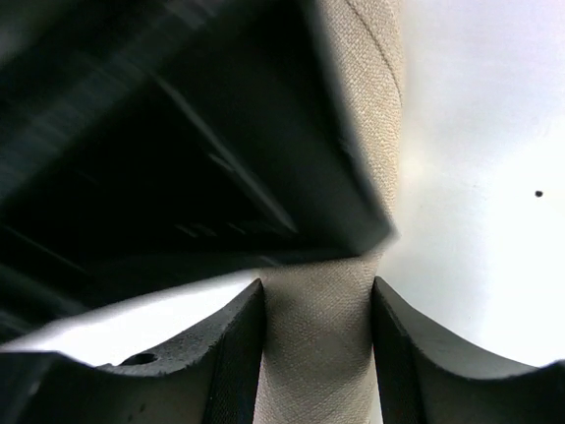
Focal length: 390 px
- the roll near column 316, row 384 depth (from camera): 13 cm
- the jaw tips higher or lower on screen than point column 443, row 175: lower
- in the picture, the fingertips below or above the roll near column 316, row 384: above
